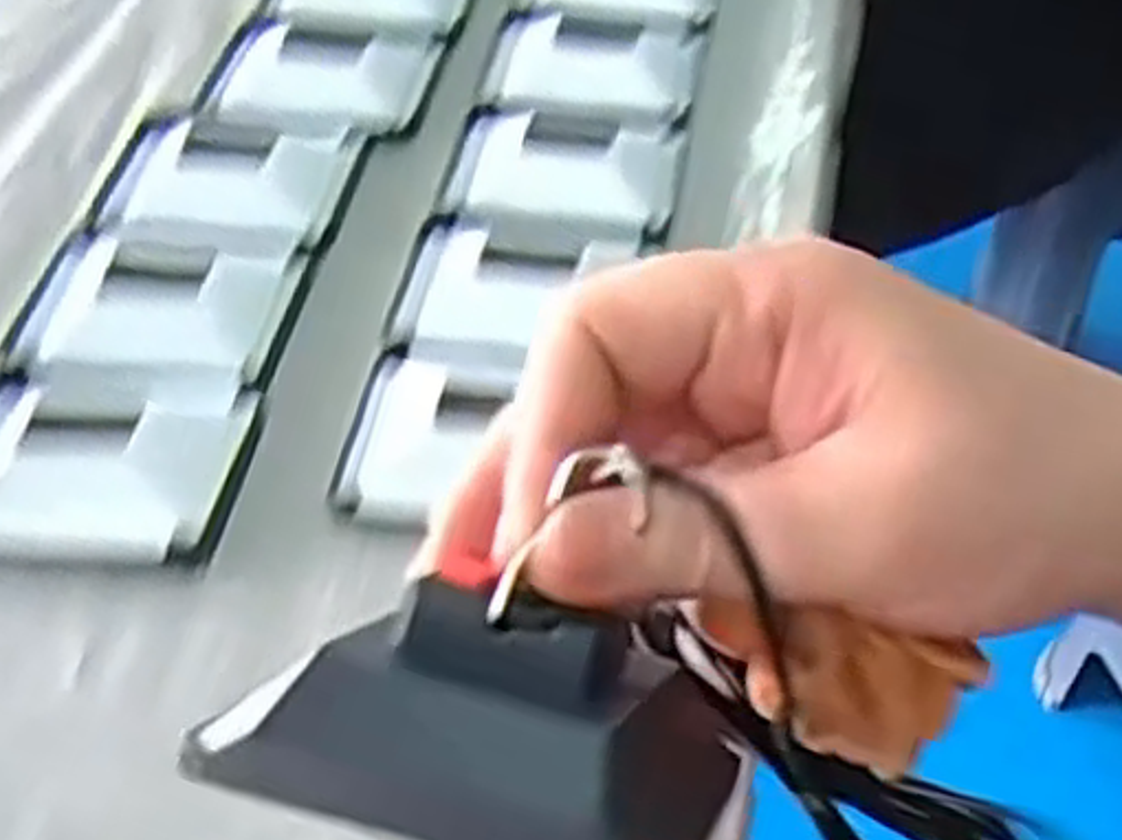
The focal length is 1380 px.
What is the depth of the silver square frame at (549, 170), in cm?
48.0
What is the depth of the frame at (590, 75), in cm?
51.9
